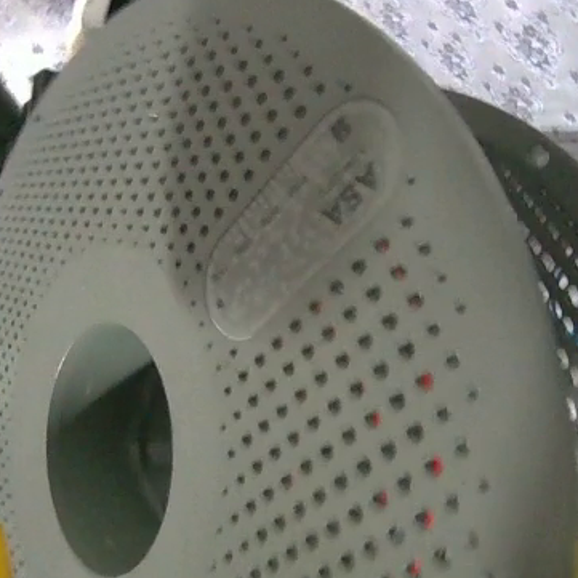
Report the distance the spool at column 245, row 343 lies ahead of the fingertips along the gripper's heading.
1.7 centimetres

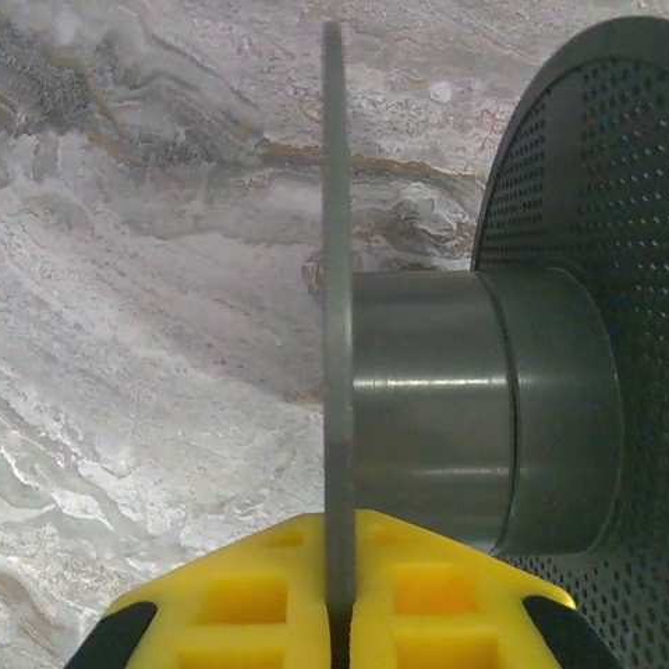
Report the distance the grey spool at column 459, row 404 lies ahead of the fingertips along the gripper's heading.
4.6 centimetres

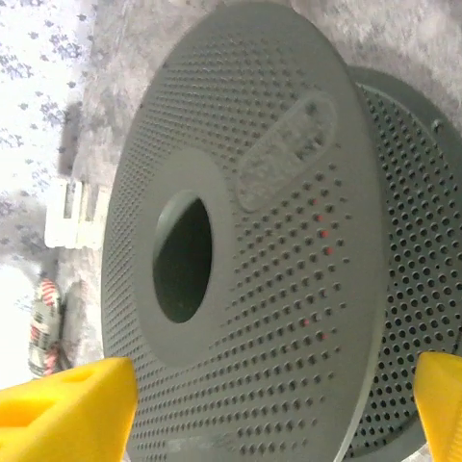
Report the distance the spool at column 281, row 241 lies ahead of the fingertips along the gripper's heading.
2.5 centimetres

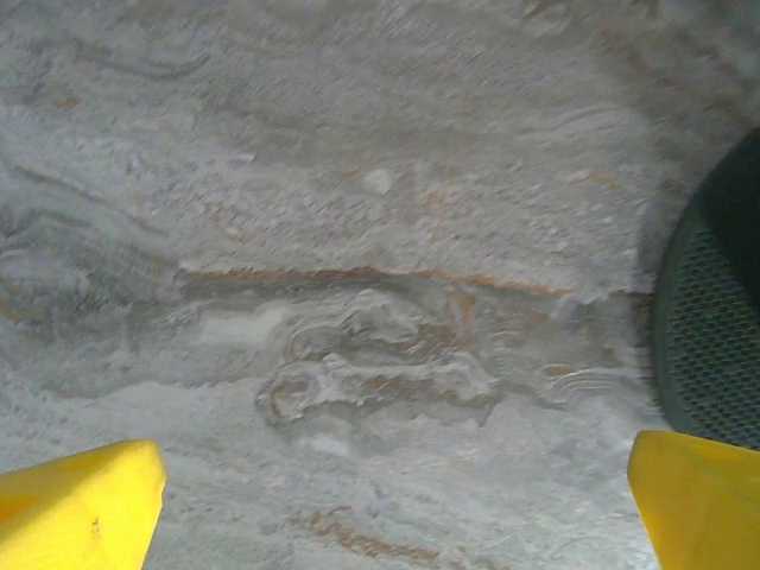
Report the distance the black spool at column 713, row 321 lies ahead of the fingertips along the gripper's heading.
11.4 centimetres

